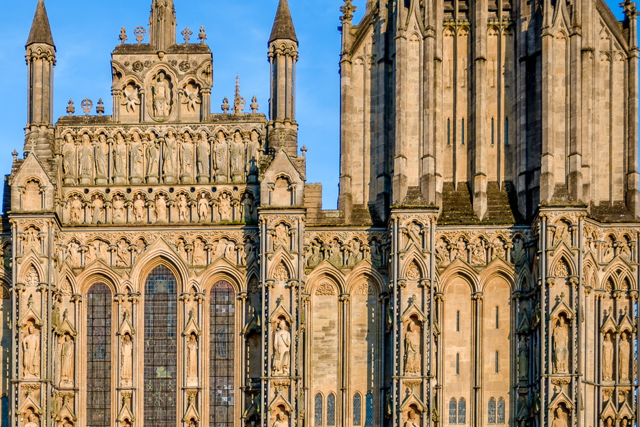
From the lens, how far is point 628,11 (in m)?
57.0

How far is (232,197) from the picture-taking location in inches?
2177

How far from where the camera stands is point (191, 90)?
5608 cm

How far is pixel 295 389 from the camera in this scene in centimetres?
5226

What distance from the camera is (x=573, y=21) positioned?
182ft

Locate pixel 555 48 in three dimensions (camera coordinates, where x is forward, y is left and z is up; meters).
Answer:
(55.23, -8.30, 5.82)

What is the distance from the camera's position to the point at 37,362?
52383mm

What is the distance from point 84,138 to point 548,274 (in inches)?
678

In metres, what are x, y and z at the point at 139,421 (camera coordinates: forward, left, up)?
(53.69, 6.35, -7.33)

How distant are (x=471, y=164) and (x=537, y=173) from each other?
259 cm

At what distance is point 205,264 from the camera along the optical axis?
180 ft

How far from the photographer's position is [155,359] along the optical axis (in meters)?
54.6

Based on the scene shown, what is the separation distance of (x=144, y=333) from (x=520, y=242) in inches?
540

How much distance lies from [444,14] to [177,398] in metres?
17.3

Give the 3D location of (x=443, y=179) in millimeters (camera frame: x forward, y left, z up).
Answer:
(55838, -4451, 1234)

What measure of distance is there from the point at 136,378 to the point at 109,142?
8.61m

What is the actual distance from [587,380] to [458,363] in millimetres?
4454

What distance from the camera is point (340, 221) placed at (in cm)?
5508
